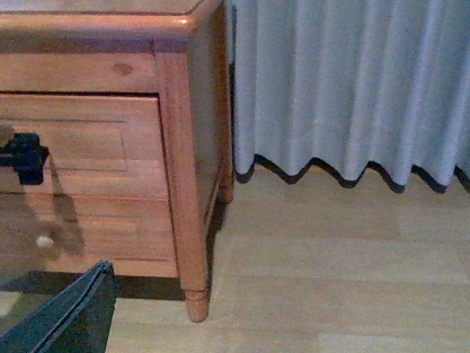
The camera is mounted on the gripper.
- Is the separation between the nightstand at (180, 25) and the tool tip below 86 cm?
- yes
